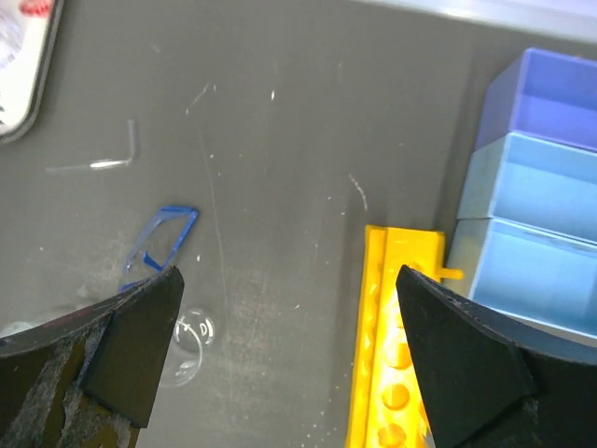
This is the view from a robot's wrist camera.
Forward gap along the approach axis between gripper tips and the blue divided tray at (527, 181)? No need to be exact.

Approx. 0.19 meters.

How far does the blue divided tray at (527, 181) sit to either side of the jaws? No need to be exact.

0.24 meters right, roughly.

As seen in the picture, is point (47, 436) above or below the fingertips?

Point (47, 436) appears below the fingertips in the picture.

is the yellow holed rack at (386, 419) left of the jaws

no

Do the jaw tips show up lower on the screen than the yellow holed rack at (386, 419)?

No.

